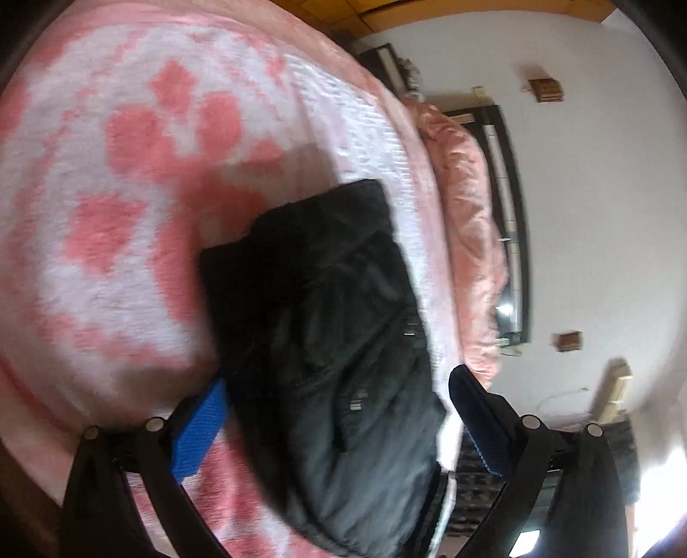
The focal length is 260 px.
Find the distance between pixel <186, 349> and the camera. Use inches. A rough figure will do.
Around 4 in.

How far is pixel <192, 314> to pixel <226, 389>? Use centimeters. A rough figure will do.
Roughly 4 cm in a straight line.

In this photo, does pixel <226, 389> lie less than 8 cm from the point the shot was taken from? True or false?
false

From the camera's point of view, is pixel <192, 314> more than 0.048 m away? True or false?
true

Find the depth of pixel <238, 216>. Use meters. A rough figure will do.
It's about 0.13 m away.

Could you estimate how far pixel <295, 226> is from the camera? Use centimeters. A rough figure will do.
The depth is 12 cm.

